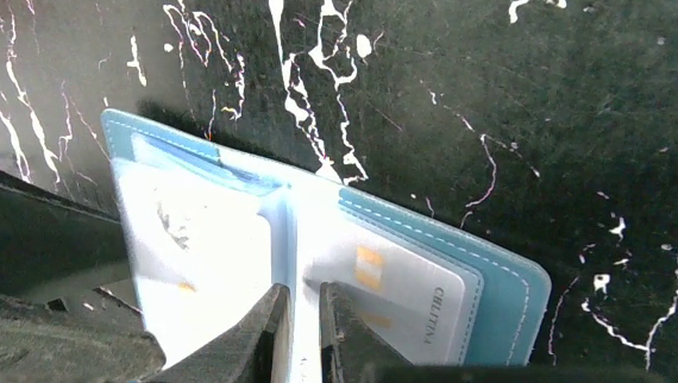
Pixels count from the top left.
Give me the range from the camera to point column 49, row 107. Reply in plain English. The depth at point column 49, row 107 is 0.226 m.
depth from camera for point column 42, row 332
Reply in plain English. Seen from the camera, point column 42, row 332 lies at a depth of 0.126 m.
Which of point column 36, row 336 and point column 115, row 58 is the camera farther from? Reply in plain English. Comparing how far point column 36, row 336 and point column 115, row 58 are from the camera, the farther is point column 115, row 58.
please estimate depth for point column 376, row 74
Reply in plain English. From the look of it, point column 376, row 74 is 0.122 m from the camera.
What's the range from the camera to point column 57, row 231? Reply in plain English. The depth of point column 57, row 231 is 0.175 m.
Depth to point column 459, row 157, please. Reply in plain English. The depth at point column 459, row 157 is 0.117 m.
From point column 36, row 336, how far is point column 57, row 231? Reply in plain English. The segment joining point column 36, row 336 and point column 57, row 231 has a length of 0.058 m.
